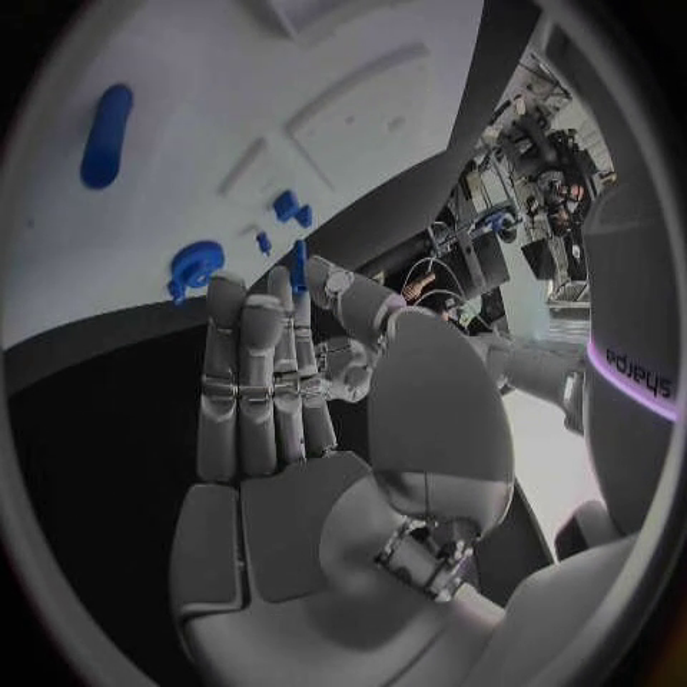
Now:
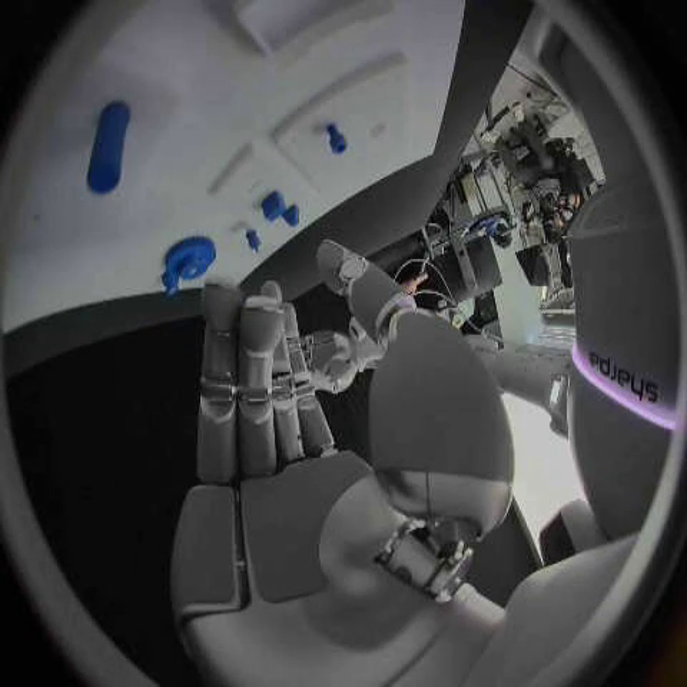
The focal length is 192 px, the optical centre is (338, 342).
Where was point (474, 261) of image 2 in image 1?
[481, 257]
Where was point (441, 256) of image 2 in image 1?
[448, 254]
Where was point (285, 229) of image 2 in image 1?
[297, 231]
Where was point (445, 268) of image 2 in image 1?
[453, 266]
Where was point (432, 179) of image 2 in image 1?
[444, 176]
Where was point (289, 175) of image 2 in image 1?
[303, 173]
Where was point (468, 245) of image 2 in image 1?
[475, 241]
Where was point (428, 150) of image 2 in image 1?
[442, 146]
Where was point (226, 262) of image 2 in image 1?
[236, 267]
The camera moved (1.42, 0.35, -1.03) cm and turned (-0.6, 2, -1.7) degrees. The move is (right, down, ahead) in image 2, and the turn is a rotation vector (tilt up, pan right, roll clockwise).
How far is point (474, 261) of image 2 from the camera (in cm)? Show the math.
Match in image 1: (481, 257)
Lens distortion: too large to triangulate
Estimated depth: about 111.1 cm
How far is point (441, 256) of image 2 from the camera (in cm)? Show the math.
Match in image 1: (448, 254)
Lens distortion: too large to triangulate
Estimated depth: about 119.9 cm
